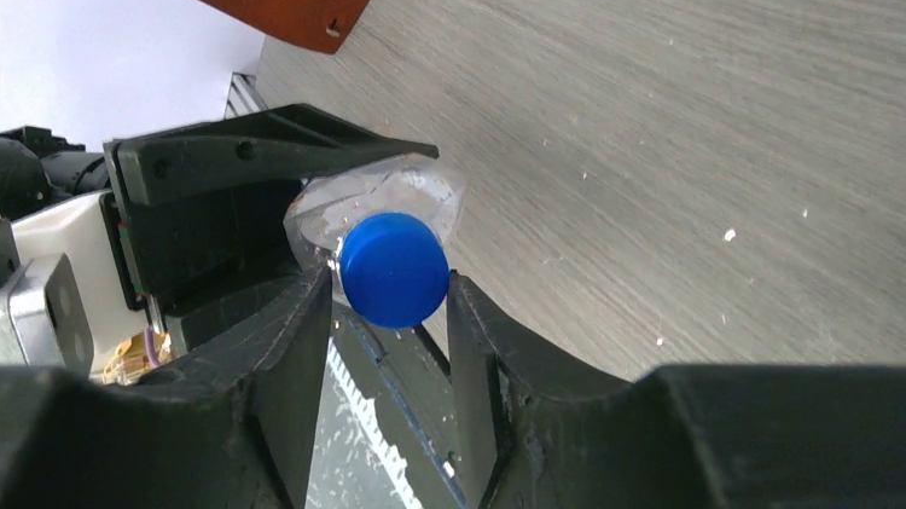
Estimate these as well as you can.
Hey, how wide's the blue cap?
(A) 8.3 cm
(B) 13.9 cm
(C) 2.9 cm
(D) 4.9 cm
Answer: (C) 2.9 cm
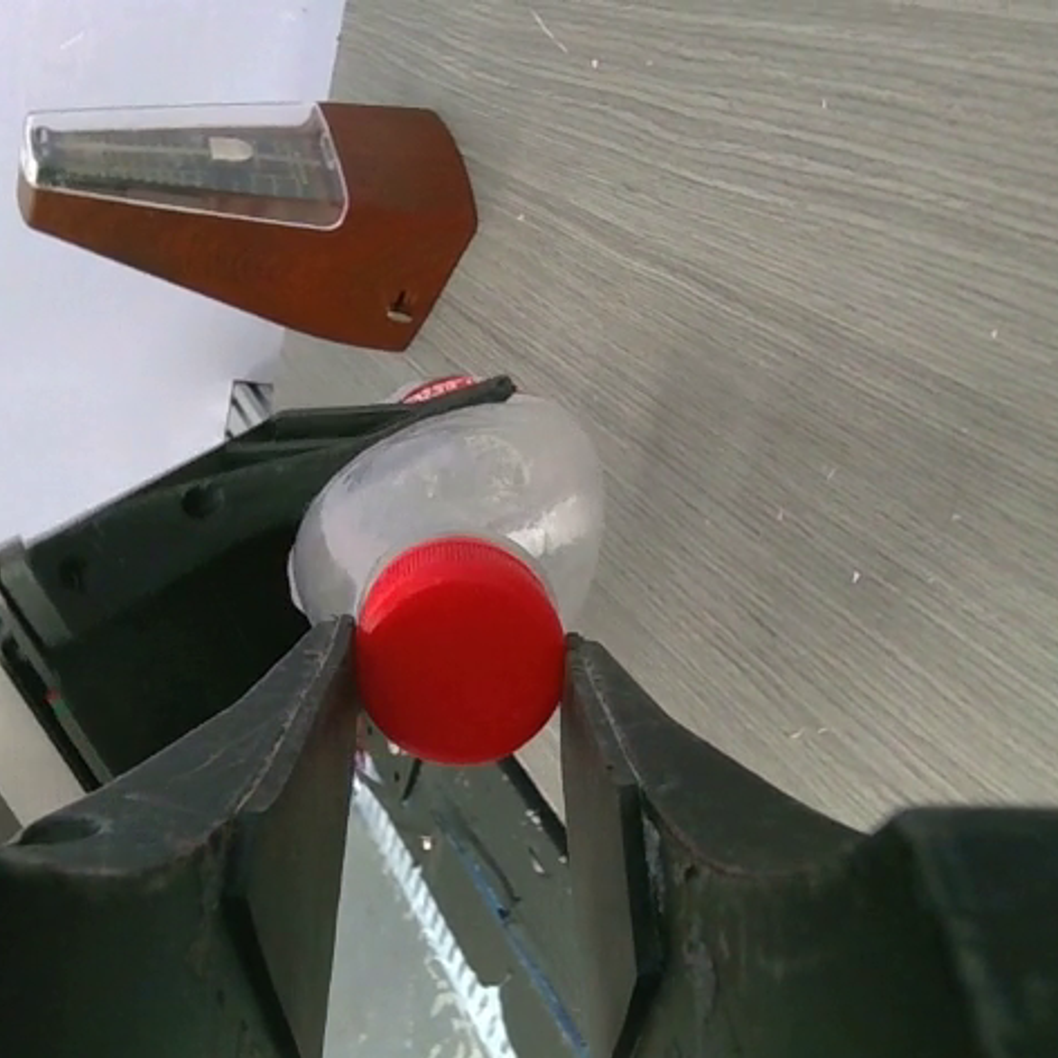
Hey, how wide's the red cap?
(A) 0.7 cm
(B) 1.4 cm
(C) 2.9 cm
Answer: (C) 2.9 cm
